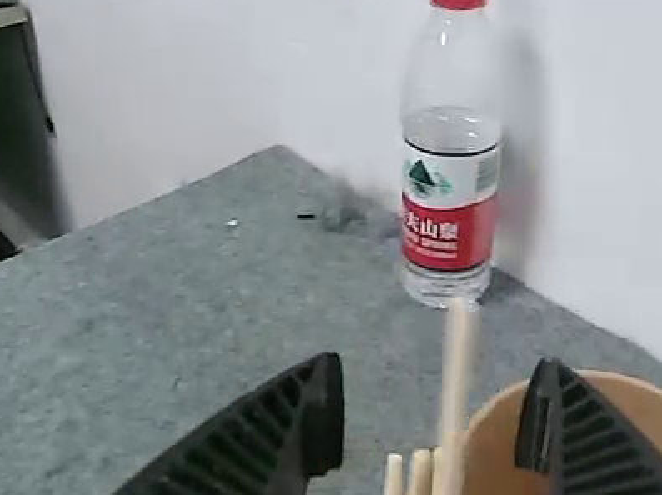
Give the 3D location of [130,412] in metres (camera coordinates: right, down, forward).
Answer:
(-0.119, 0.099, 0.467)

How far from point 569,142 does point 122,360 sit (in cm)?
31.4

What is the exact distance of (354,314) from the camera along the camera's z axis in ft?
1.684

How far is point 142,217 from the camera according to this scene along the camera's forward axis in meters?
0.624

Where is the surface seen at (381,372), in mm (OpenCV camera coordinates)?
(31, 78, 471)

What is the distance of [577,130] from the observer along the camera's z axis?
0.445 m

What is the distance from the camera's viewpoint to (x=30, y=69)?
112.0 cm

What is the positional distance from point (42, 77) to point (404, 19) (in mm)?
766

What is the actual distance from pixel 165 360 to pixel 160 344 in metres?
0.017

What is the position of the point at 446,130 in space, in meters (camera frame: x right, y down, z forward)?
(0.067, -0.068, 0.439)

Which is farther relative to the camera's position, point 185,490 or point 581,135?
point 581,135

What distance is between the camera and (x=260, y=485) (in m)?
0.097

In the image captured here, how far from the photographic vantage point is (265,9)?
63.3cm

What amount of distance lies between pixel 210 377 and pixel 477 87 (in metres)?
0.241

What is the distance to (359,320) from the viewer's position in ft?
1.669

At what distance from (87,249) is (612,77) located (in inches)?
15.84

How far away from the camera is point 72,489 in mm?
430

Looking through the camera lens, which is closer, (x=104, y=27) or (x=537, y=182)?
(x=537, y=182)

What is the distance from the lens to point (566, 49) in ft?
1.402

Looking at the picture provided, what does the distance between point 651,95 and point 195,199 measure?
37.5 centimetres

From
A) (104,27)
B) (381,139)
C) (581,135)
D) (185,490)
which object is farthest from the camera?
(104,27)

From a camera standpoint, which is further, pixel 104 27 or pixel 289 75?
pixel 104 27

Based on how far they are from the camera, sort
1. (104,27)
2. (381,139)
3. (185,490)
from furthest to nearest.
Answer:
(104,27)
(381,139)
(185,490)
